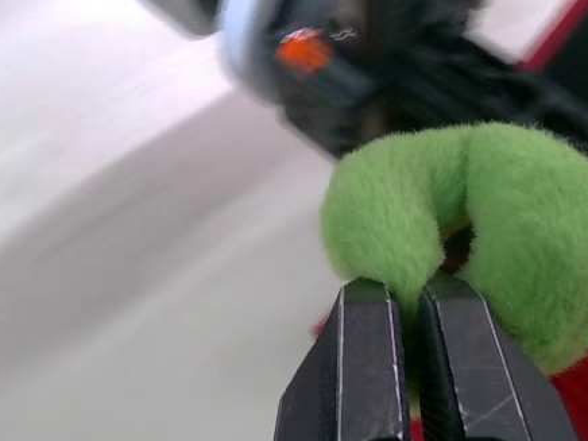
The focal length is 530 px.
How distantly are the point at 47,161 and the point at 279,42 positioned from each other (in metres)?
0.163

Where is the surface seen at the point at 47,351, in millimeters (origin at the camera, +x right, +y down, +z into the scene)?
(-80, 43, 177)

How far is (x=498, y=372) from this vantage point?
62 millimetres

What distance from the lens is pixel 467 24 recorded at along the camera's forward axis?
0.434 ft

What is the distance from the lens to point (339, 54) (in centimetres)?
12.9

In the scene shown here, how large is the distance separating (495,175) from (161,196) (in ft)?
0.497

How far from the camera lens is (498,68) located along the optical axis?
126 mm

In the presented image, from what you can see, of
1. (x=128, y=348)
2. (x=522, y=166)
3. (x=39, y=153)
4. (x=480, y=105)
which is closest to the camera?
(x=522, y=166)

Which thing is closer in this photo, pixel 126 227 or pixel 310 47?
pixel 310 47

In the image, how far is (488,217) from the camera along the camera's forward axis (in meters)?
0.091

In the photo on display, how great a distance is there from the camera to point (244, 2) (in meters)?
0.139

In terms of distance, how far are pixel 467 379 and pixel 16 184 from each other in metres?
0.243

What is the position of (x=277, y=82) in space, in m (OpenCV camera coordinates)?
(-0.004, -0.038, 0.150)

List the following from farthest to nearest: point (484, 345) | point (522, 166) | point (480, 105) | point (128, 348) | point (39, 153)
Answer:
point (39, 153) > point (128, 348) > point (480, 105) > point (522, 166) > point (484, 345)

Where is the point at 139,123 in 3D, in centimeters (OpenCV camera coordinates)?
(-7.1, -4.5, 25.6)

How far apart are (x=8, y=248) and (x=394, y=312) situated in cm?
19.6

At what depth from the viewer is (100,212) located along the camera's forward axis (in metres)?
0.221

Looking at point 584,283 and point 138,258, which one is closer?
point 584,283

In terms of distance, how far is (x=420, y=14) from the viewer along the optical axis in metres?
0.125

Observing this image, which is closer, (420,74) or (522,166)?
(522,166)

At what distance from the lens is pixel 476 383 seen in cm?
6.1

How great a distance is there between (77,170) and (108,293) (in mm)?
82

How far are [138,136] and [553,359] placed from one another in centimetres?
21.0
